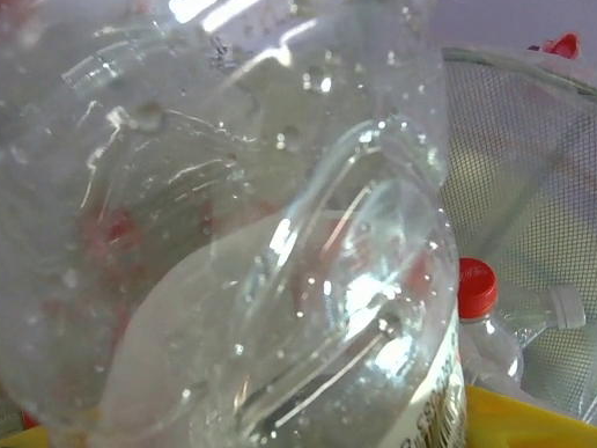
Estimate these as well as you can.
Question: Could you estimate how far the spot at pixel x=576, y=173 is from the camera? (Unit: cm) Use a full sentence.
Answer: The depth of the spot at pixel x=576, y=173 is 32.2 cm.

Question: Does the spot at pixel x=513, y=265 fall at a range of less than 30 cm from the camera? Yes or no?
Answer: No

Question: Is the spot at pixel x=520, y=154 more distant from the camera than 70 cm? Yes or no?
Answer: No

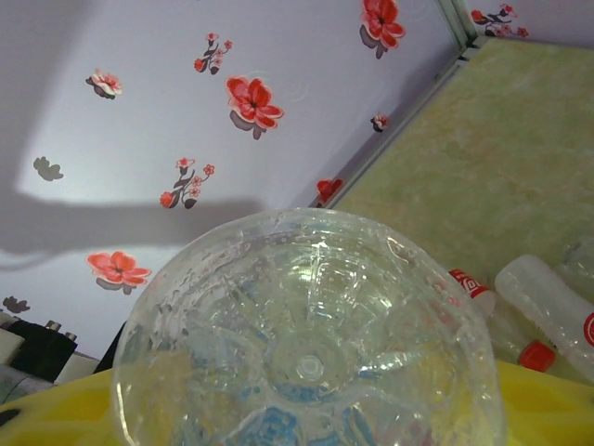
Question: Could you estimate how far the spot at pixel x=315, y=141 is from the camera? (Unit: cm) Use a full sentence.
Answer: The depth of the spot at pixel x=315, y=141 is 71.9 cm.

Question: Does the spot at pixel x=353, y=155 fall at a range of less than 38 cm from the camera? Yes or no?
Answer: No

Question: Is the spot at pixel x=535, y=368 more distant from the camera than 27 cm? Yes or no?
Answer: Yes

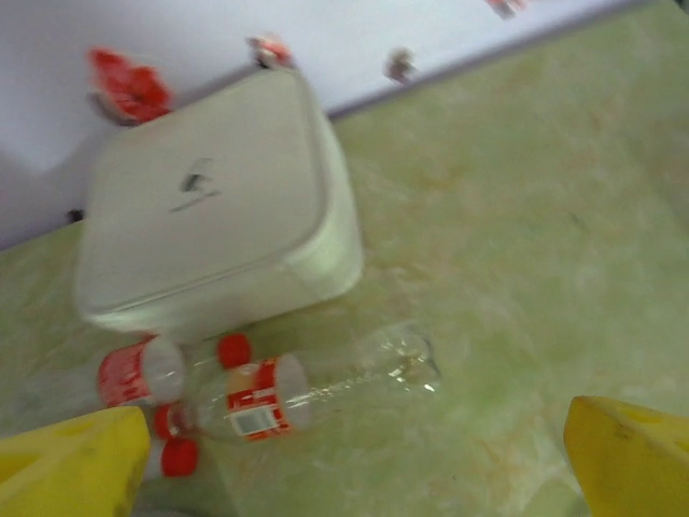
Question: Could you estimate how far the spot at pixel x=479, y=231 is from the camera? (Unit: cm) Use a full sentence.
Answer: The depth of the spot at pixel x=479, y=231 is 38.3 cm.

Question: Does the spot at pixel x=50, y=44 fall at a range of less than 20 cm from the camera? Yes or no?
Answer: No

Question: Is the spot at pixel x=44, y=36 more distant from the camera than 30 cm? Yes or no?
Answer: Yes

